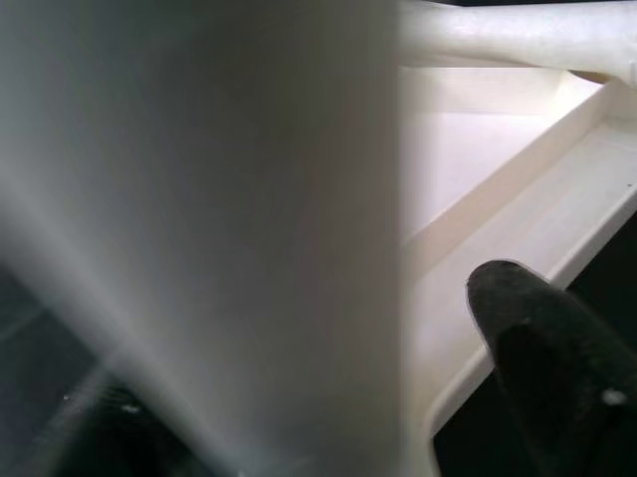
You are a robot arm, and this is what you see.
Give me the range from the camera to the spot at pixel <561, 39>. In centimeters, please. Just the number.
20.3

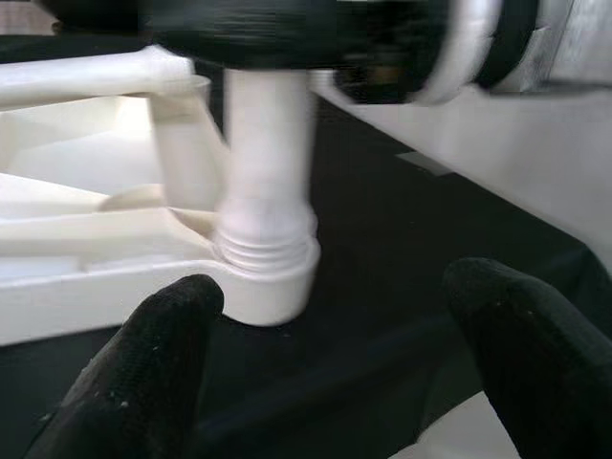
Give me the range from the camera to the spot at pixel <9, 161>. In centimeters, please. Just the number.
28.2

